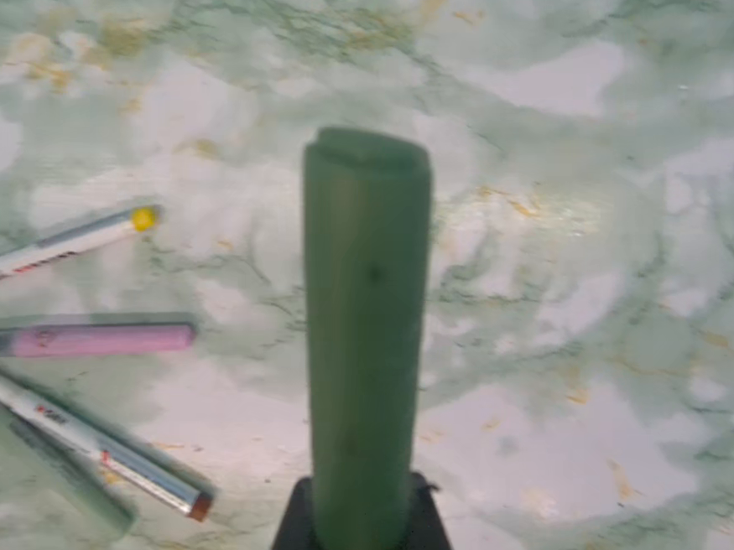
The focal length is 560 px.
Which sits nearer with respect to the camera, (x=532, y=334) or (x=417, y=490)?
(x=417, y=490)

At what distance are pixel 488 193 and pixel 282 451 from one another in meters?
0.14

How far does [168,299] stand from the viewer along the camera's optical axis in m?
0.26

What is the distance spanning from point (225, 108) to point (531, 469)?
0.20 m

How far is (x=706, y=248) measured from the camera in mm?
245

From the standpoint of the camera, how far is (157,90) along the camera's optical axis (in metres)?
0.24

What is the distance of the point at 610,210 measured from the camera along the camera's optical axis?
0.24 m

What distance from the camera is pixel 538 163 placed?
0.24 metres

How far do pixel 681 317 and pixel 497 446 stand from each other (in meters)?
0.09

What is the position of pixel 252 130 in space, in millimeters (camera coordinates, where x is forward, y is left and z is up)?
(243, 51, 61)

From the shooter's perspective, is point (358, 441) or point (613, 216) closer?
point (358, 441)

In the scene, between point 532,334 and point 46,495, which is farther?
point 46,495

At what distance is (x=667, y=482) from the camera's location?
0.858 ft

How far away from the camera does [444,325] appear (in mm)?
254

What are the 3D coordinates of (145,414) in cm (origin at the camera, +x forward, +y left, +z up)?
(26.6, 10.3, -5.9)

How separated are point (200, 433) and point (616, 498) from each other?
7.23 inches

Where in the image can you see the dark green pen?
(361,308)

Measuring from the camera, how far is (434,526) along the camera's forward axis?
8.1 cm
